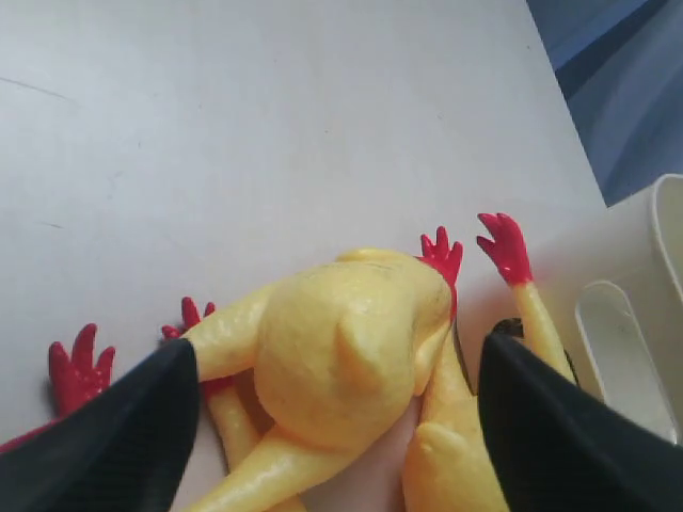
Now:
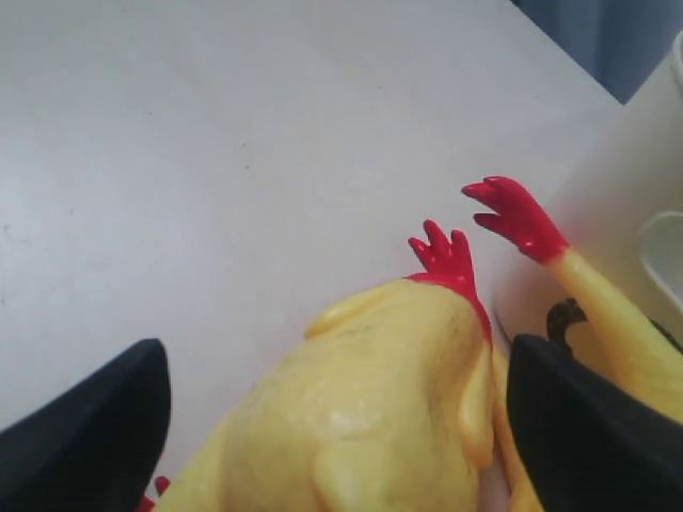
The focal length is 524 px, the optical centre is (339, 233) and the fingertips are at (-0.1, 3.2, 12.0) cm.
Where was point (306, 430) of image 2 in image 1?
[342, 299]
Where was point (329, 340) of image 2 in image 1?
[361, 264]
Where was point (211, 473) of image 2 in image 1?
[259, 308]
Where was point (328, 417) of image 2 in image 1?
[357, 298]
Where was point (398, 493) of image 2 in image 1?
[385, 352]
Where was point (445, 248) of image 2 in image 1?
[445, 251]
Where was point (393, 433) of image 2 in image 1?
[392, 322]
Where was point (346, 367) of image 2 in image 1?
[373, 279]
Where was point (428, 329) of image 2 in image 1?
[424, 287]
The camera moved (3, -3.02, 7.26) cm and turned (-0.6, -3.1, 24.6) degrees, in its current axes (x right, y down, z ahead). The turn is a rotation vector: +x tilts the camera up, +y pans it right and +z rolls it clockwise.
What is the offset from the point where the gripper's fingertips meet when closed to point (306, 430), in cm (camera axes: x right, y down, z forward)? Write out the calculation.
In image 1: (342, 299)
Lens distortion: small
Without the rotation = (342, 299) rotated by (0.6, 3.1, -24.6) degrees = (396, 281)
Parallax in y = 281 − 430 = -149 px
Pixels from centre = 281 − 233 = 48 px
Depth = (focal length × move down − pixels from centre × move ahead) / parallax = (524 × (-3.02) − 48 × 7.26) / (-149) = (-1582.48 − 348.48) / (-149) = -1930.96 / (-149) = 13.0 cm
Right of the camera = (x − centre x) × depth / focal length = (306 − 339) × 13.0 / 524 = -0.8 cm
Down from the camera = (y − centre y) × depth / focal length = (430 − 233) × 13.0 / 524 = 4.9 cm
Offset = (right, down, depth) − fingertips = (-0.8, 4.9, 13.0) − (-0.1, 3.2, 12.0) = (-0.7, 1.7, 1.0) cm
Between the fingers? no
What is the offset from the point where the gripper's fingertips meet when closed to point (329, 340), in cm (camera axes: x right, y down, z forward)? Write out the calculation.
In image 1: (361, 264)
Lens distortion: small
Without the rotation = (361, 264) rotated by (0.6, 3.1, -24.6) degrees = (398, 241)
Parallax in y = 241 − 340 = -99 px
Pixels from centre = 241 − 233 = 8 px
Depth = (focal length × move down − pixels from centre × move ahead) / parallax = (524 × (-3.02) − 8 × 7.26) / (-99) = (-1582.48 − 58.08) / (-99) = -1640.56 / (-99) = 16.6 cm
Right of the camera = (x − centre x) × depth / focal length = (329 − 339) × 16.6 / 524 = -0.3 cm
Down from the camera = (y − centre y) × depth / focal length = (340 − 233) × 16.6 / 524 = 3.4 cm
Offset = (right, down, depth) − fingertips = (-0.3, 3.4, 16.6) − (-0.1, 3.2, 12.0) = (-0.2, 0.2, 4.6) cm
Between the fingers? no
